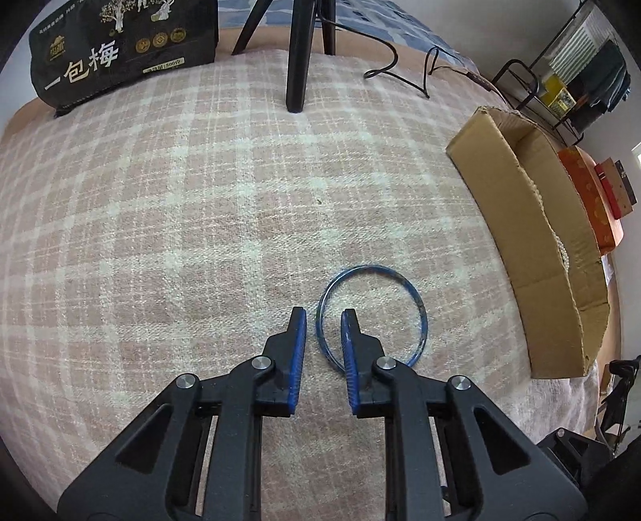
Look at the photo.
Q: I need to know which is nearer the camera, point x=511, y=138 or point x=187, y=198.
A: point x=187, y=198
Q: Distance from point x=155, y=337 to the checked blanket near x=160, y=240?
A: 0.056 meters
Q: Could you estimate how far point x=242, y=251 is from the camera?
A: 0.133 meters
